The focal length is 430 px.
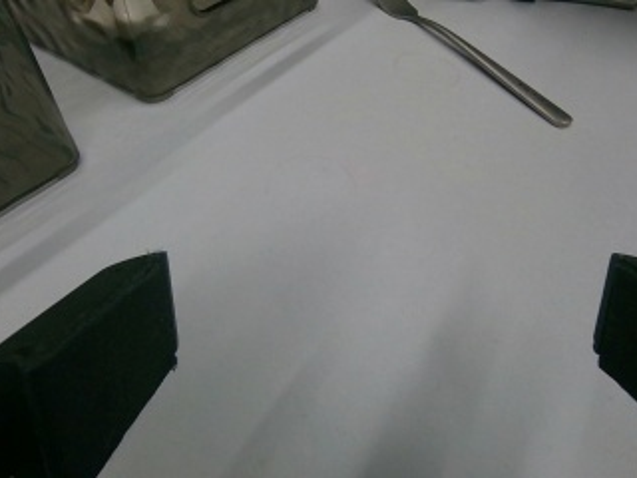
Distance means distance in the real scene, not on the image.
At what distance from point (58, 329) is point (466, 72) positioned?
0.258 meters

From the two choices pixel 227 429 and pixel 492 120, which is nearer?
pixel 227 429

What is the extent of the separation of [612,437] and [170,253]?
0.166m

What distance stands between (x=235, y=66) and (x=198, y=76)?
2.3 cm

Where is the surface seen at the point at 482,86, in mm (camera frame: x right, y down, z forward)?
(97, -90, 249)

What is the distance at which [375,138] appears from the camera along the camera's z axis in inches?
8.46

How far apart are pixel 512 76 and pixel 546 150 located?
0.062 meters

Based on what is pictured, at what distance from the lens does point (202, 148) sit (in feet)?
0.668

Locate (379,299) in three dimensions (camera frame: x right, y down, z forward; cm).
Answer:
(2.3, 2.3, 16.0)

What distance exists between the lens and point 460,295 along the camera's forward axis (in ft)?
0.533

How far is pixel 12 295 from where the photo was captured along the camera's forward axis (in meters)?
0.154

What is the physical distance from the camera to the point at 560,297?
0.540ft

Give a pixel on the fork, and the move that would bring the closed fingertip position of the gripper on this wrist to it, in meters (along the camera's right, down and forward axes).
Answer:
[482,60], offset (0.086, -0.119, 0.150)

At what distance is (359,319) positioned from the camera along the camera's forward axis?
0.155 metres

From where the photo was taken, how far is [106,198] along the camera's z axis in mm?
182

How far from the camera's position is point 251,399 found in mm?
137

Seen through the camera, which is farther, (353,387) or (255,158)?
(255,158)
